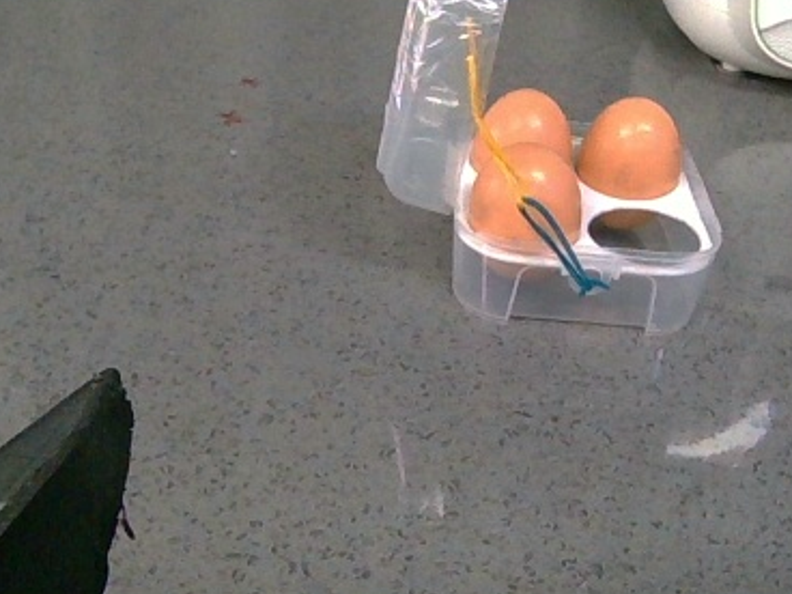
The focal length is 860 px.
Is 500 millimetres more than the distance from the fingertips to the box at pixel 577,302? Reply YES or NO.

YES

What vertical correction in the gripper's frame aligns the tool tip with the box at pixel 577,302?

down 114 millimetres

